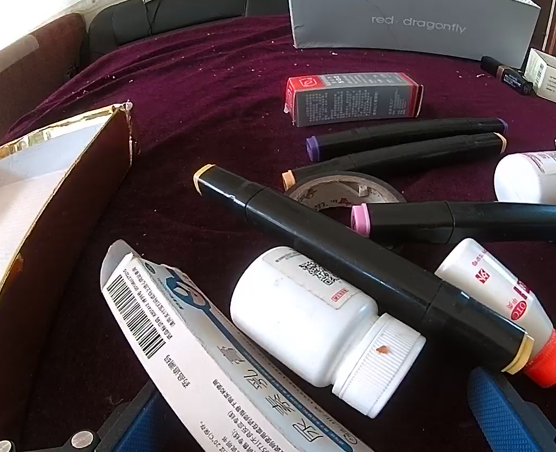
which one is more distant the long white medicine carton near (236, 395) or the grey shoe box near (409, 11)
Answer:
the grey shoe box
what depth is the black marker near (355, 265) at
[centimetres] Roughly is fine.
Answer:
9 centimetres
Check if the tape roll near (344, 192) is closer to camera than the white pill bottle near (322, 327). Reply YES or NO.
Answer:
NO
